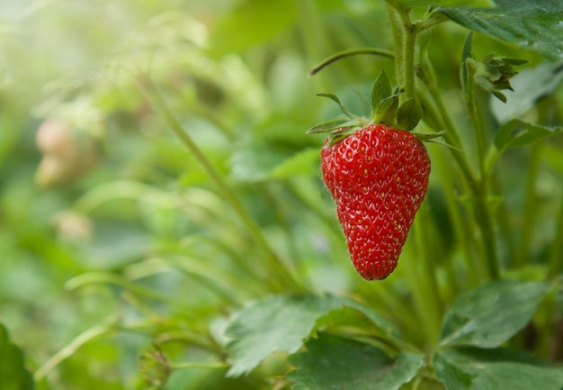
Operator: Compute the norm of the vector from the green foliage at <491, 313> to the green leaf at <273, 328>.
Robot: 6.5 centimeters
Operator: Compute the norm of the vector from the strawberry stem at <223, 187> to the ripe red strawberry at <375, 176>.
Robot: 9.1 centimeters
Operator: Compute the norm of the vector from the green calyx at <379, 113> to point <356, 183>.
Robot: 1.9 centimeters
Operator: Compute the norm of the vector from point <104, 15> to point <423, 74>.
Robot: 13.3 centimeters
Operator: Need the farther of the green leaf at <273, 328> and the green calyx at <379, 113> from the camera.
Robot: The green leaf
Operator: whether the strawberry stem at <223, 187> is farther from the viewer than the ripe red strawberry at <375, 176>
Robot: Yes
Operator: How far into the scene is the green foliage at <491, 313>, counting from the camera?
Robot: 30.2 centimeters
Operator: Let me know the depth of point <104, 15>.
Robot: 35.4 centimeters
